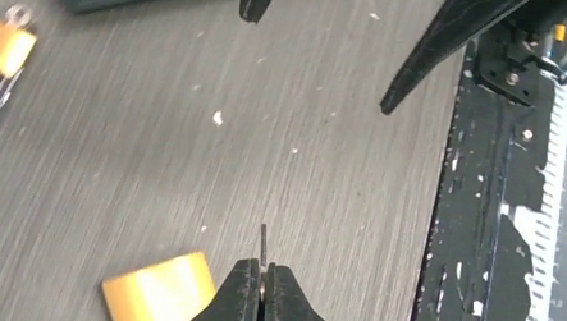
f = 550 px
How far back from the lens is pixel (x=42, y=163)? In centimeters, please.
34.6
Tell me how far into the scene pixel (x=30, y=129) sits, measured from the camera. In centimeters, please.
35.0
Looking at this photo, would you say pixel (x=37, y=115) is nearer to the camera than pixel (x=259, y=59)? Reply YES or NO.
YES
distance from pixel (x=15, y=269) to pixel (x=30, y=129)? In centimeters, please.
8.9
